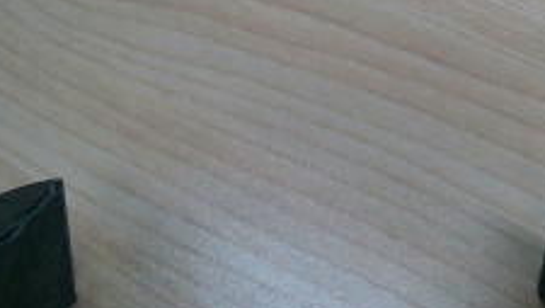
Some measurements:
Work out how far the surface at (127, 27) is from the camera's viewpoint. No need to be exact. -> 13 centimeters
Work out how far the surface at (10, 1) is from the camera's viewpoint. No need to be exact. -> 14 centimeters
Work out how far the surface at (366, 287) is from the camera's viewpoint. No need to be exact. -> 10 centimeters
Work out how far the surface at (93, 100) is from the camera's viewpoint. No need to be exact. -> 12 centimeters
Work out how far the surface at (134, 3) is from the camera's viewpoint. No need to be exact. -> 14 centimeters
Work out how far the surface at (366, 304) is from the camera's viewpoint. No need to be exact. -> 10 centimeters
